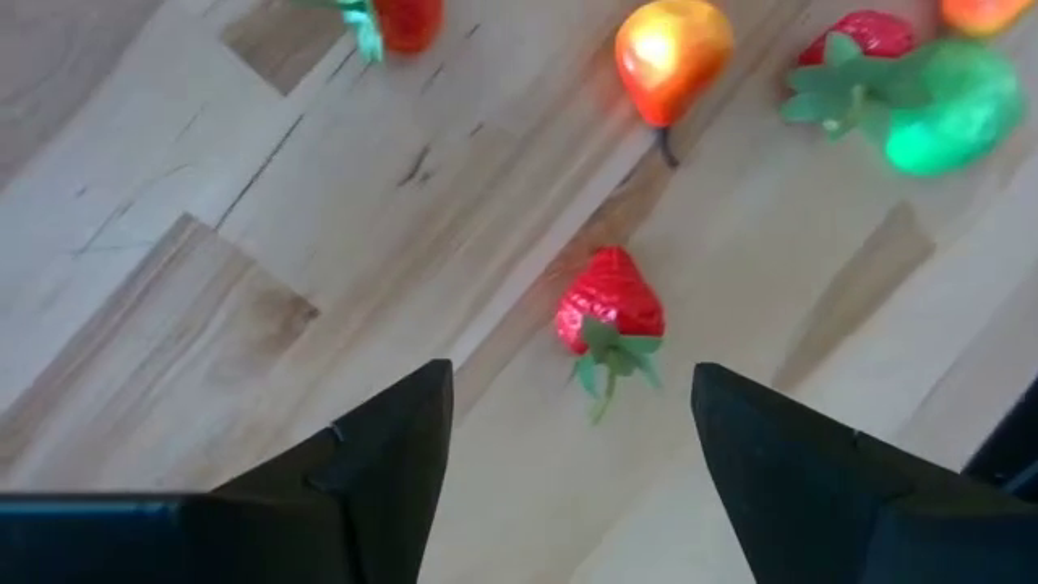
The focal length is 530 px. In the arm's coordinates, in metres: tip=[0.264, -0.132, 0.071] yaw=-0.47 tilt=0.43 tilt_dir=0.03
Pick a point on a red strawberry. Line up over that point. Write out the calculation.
Red strawberry: at (610, 309)
Where the gripper would land: (482, 331)
Error right in the picture ~ 0.029 m
Error up in the picture ~ 0.009 m
Picture right, in the arm's axes = (cos(yaw), sin(yaw)) = (cos(-0.47), sin(-0.47)) = (0.892, -0.453)
Picture up, in the arm's axes = (-sin(yaw), cos(yaw)) = (0.453, 0.892)
Move = error right * picture right + error up * picture up = 0.029 * (0.892, -0.453) + 0.009 * (0.453, 0.892) = (0.030, -0.005) m
New position = tip + move = (0.264, -0.132) + (0.030, -0.005) = (0.294, -0.137) m
Length of the move = sqrt(0.030**2 + (-0.005)**2) = 0.030 m
Already lined up (within 0.02 m)? 0.030 >= 0.02, so no
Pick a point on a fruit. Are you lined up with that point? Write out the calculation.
Fruit: at (675, 39)
Where the gripper would land: (482, 331)
Error right in the picture ~ 0.044 m
Error up in the picture ~ 0.082 m
Picture right, in the arm's axes = (cos(yaw), sin(yaw)) = (cos(-0.47), sin(-0.47)) = (0.892, -0.453)
Picture up, in the arm's axes = (-sin(yaw), cos(yaw)) = (0.453, 0.892)
Move = error right * picture right + error up * picture up = 0.044 * (0.892, -0.453) + 0.082 * (0.453, 0.892) = (0.076, 0.053) m
New position = tip + move = (0.264, -0.132) + (0.076, 0.053) = (0.340, -0.079) m
Length of the move = sqrt(0.076**2 + 0.053**2) = 0.093 m
Lined up (within 0.02 m)? 0.093 >= 0.02, so no
